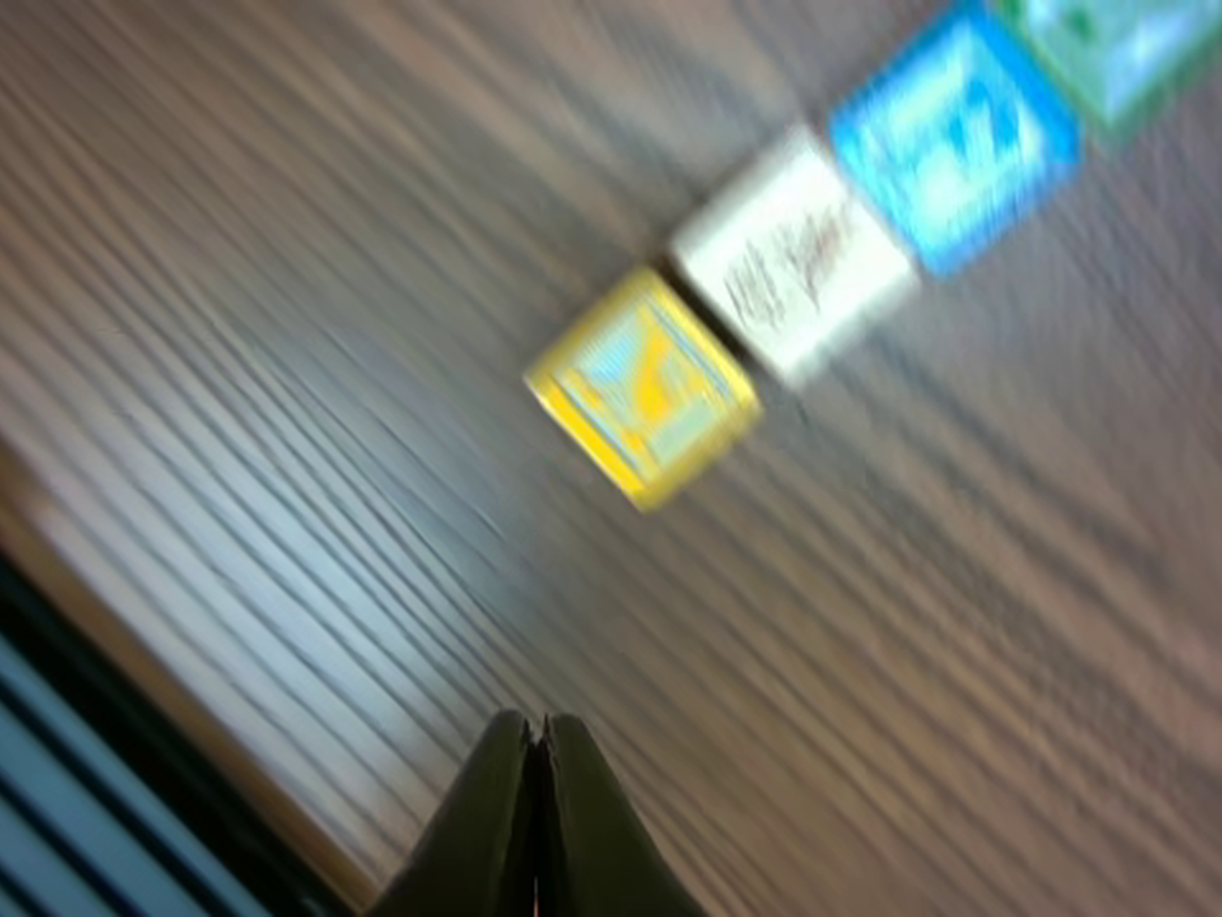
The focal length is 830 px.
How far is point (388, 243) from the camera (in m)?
0.176
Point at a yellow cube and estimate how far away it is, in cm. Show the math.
Pixel: (637, 383)
Endpoints: (585, 447), (708, 333)
Apparent size = √((708 - 585)² + (447 - 333)²) = 168 px
Actual size ≈ 2.9 cm
Distance from the camera = focal length × actual size / apparent size = 830 × 2.9 / 168 = 14.3 cm
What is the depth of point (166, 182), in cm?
17.9
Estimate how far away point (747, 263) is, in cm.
13.9
